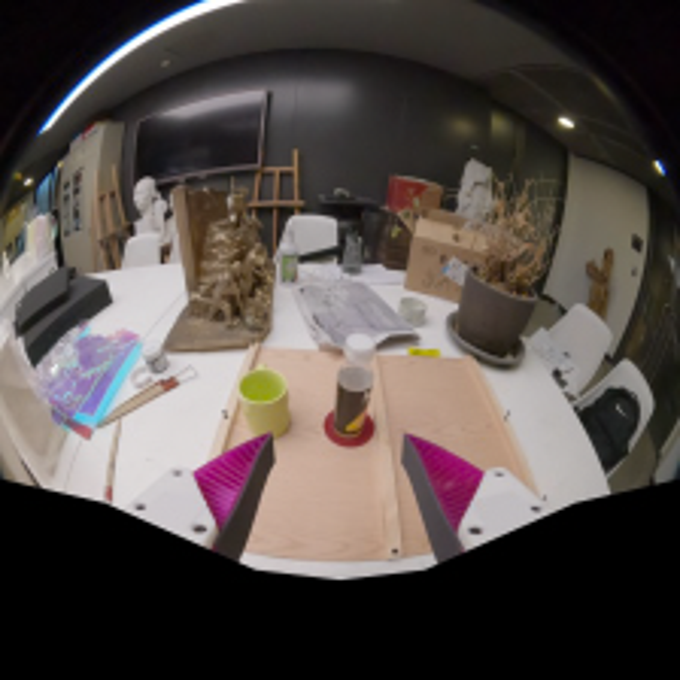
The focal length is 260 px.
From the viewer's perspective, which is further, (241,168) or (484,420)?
(241,168)

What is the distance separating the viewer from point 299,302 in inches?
32.19

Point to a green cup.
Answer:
[265,399]

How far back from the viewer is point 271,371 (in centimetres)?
42.7

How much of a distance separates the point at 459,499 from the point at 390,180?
94.39 inches

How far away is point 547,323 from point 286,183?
3.438 metres

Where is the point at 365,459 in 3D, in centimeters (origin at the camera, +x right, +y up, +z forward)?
(4.0, -20.0, 40.5)

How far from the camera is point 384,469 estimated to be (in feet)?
1.239

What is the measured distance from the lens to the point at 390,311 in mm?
793

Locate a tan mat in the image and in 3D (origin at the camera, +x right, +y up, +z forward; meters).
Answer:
[341,456], at (0.000, -0.195, 0.408)

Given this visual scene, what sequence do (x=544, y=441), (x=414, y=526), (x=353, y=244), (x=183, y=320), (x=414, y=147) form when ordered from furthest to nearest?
(x=414, y=147) > (x=353, y=244) > (x=183, y=320) > (x=544, y=441) > (x=414, y=526)

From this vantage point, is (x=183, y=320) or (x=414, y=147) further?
(x=414, y=147)

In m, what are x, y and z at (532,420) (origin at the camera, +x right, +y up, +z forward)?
(0.451, -0.194, 0.481)

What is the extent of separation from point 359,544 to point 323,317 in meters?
0.588

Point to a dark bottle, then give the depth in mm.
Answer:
[353,396], 371 mm

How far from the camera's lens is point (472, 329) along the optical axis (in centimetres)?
65.7

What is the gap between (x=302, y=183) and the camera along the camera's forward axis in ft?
7.013

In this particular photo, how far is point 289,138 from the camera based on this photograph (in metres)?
1.868

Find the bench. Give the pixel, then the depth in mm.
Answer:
[541,426], 463 mm

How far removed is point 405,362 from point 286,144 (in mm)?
2330

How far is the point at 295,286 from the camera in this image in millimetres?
898
